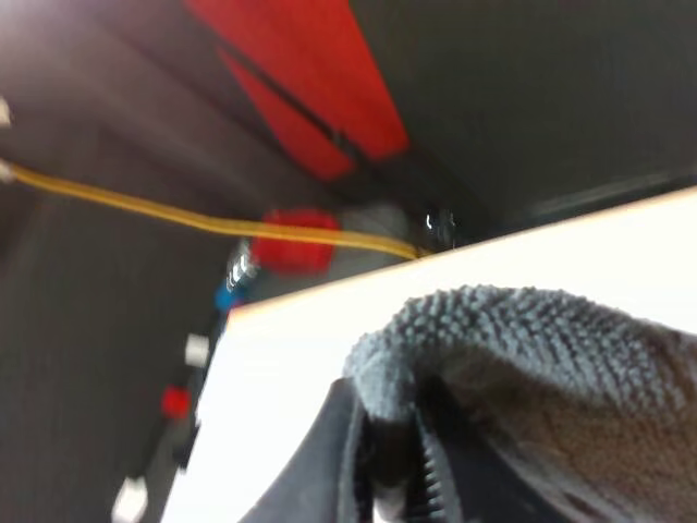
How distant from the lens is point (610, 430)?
0.394 feet

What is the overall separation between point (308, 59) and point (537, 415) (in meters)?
0.733

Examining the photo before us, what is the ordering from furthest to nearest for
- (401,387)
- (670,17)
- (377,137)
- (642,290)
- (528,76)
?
(377,137)
(528,76)
(670,17)
(642,290)
(401,387)

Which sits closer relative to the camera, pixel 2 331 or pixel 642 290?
pixel 642 290

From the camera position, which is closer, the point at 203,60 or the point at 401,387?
the point at 401,387

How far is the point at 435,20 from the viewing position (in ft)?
2.235

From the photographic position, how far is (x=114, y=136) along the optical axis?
2.802 ft

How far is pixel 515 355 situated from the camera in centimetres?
11.2

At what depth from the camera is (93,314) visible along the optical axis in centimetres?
85.8

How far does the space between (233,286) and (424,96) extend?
1.373 feet

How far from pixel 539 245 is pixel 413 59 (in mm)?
292

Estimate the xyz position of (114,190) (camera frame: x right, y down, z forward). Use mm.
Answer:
(-323, -110, 895)

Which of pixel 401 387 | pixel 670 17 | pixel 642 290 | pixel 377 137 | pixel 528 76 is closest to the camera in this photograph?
pixel 401 387

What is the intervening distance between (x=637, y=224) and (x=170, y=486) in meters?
0.597

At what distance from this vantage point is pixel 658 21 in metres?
0.595

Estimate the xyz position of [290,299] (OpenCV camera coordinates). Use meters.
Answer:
(-0.080, 0.033, 0.800)

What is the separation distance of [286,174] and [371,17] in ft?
1.197

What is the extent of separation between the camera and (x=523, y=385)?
117 millimetres

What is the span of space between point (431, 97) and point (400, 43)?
0.092m

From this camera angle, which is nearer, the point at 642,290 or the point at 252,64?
the point at 642,290

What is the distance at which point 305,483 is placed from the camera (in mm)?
74

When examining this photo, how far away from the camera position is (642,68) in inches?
25.06

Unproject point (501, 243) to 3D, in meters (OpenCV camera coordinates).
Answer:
(0.132, -0.026, 0.603)
